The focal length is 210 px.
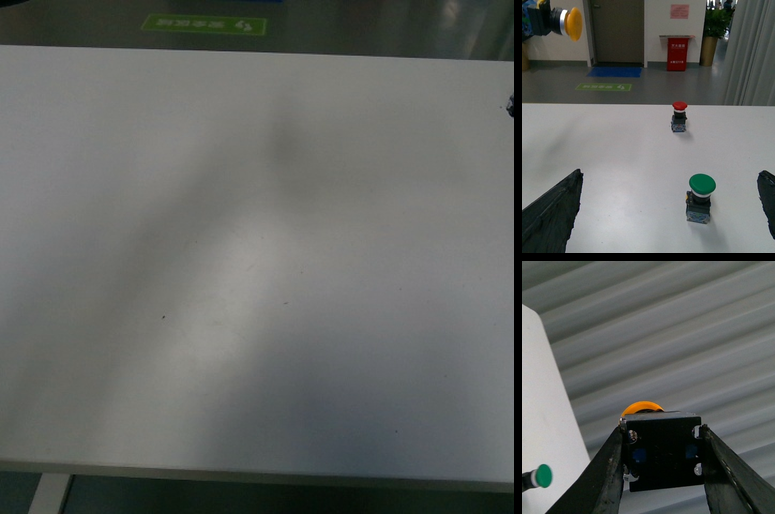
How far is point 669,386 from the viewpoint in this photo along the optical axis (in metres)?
0.880

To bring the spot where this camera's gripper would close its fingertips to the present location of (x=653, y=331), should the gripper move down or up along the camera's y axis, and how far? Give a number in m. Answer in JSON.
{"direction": "up", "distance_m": 0.259}

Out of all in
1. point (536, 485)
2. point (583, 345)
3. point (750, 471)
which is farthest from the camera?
point (583, 345)

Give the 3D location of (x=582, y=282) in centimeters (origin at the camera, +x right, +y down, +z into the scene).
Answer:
(-27.9, -44.6, 88.2)

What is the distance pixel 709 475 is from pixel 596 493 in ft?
0.151

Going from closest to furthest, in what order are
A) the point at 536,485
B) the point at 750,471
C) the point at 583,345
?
the point at 750,471 → the point at 536,485 → the point at 583,345

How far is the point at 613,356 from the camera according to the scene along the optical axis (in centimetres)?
88.0

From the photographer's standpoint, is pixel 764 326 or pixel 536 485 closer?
pixel 536 485

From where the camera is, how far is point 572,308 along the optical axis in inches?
34.45

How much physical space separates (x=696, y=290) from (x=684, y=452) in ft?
3.043

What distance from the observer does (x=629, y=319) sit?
0.880m

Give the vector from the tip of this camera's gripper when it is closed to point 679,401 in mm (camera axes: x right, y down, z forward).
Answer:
(124, 37, 773)

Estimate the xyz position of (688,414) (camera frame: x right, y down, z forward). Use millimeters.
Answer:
(18, 12, 95)

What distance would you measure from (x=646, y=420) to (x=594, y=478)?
31 millimetres

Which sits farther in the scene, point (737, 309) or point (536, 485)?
point (737, 309)

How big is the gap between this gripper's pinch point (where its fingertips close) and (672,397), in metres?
0.783

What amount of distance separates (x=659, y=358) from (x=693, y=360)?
139mm

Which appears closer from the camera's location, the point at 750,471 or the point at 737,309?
the point at 750,471

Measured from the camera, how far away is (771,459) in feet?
2.877

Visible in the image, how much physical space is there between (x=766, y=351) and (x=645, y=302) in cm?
54.5

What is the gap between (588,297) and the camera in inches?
34.75

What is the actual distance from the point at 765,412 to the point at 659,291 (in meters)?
0.667

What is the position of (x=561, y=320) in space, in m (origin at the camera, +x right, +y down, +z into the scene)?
(-0.367, -0.282, 0.875)

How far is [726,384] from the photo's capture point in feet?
2.879

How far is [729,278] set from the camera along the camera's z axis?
88.7 cm

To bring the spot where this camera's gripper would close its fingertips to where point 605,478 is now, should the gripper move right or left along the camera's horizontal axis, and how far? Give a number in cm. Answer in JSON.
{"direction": "left", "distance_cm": 1.8}

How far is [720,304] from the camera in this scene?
89.5cm
